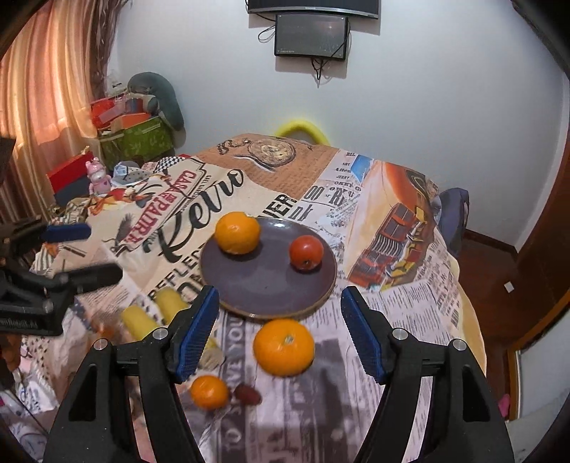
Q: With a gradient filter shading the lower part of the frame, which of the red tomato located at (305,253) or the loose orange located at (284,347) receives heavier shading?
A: the loose orange
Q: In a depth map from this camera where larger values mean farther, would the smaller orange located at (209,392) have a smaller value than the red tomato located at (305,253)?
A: yes
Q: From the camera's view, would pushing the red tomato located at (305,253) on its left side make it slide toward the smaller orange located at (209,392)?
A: no
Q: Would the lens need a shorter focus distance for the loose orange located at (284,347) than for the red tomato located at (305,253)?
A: yes
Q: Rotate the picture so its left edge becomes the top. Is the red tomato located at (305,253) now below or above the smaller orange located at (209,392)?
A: below
